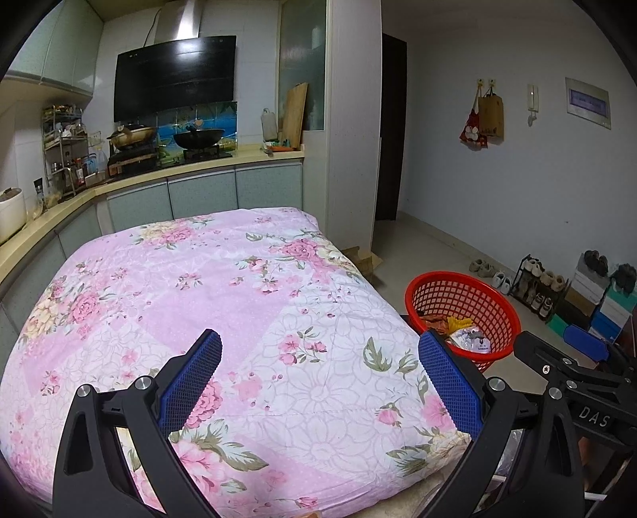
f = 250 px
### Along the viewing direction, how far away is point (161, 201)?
1.03 metres

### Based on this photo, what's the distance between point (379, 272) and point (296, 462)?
1.56 metres

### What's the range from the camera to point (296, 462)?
0.14 metres

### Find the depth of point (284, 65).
1.26 metres

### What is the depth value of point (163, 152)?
1.32 metres

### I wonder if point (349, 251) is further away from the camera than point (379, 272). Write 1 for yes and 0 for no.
0

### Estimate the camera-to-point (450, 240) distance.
2.06 metres

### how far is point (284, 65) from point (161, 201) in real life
1.20 metres

